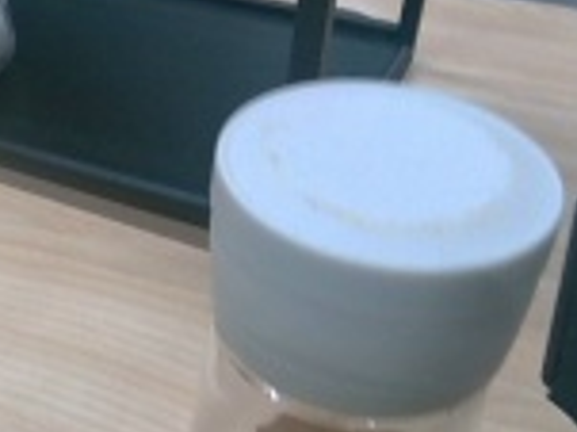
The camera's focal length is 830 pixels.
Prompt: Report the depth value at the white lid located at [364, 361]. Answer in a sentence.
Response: As far as I can tell, the white lid located at [364, 361] is 13.3 centimeters from the camera.

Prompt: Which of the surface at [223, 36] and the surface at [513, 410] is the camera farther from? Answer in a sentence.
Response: Looking at the surface at [223, 36] and the surface at [513, 410], the one further back is the surface at [223, 36].

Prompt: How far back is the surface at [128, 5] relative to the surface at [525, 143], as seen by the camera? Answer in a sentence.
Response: From the viewpoint, the surface at [128, 5] is farther than the surface at [525, 143] by approximately 37.2 centimeters.

